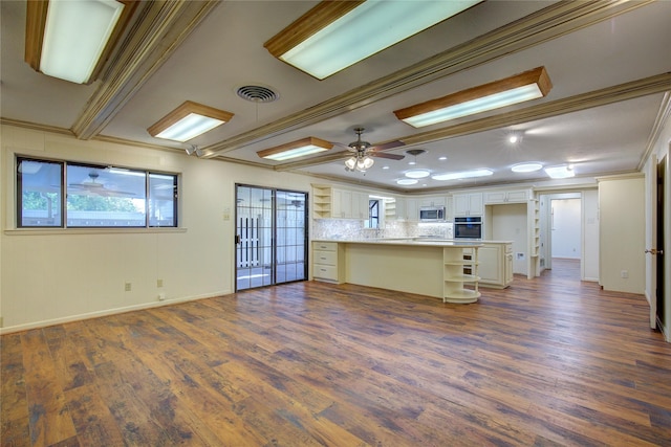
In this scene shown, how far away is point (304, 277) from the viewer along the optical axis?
22.9 feet

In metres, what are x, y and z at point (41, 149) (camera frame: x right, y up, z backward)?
(-3.60, 0.91, -3.77)

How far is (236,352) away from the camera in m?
3.01

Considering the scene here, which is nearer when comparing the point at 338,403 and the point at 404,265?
the point at 338,403

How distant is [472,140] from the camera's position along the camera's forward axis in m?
4.31

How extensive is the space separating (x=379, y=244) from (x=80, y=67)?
4904 mm

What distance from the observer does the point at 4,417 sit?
201cm

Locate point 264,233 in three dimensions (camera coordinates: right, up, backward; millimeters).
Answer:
(-1428, -212, -6211)

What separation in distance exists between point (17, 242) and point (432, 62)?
4861 mm

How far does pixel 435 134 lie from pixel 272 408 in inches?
135

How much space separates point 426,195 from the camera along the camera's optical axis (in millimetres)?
9578

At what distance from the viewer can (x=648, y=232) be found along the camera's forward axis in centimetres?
464

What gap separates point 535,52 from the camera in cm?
214

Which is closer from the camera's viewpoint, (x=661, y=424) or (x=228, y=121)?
(x=661, y=424)

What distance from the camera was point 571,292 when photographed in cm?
575

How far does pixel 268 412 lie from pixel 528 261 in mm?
7306

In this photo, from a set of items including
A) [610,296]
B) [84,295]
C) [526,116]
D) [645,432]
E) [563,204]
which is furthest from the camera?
[563,204]

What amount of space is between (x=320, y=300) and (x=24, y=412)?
3.51 metres

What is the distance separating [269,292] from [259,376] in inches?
127

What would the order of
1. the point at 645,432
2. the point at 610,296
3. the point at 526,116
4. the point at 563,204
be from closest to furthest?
the point at 645,432 < the point at 526,116 < the point at 610,296 < the point at 563,204

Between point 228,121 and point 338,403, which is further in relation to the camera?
point 228,121

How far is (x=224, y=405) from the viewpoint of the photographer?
2123 millimetres

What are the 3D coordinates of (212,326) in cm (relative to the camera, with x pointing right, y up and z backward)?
(-152, -127, -379)
